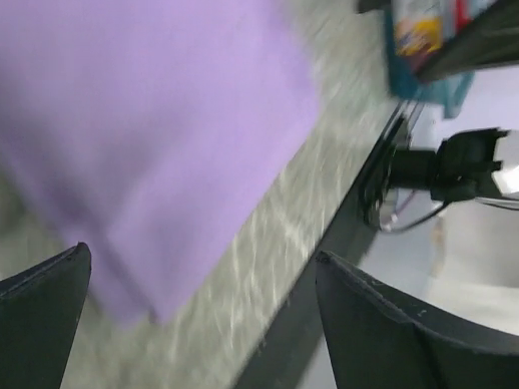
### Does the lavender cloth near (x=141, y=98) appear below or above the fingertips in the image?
Above.

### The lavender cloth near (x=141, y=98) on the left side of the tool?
Yes.

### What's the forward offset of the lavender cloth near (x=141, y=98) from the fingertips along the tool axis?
Around 9.5 centimeters.

